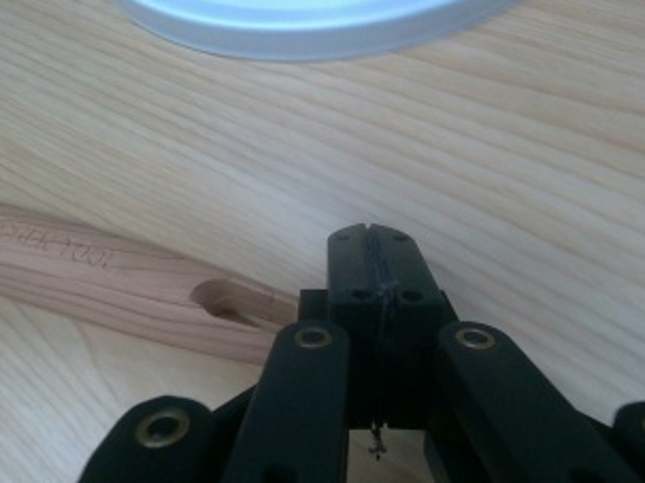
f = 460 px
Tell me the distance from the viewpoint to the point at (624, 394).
Depth: 98 mm.

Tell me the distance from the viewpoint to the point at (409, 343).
Depth: 76 mm.

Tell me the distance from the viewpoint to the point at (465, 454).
Depth: 68 mm.

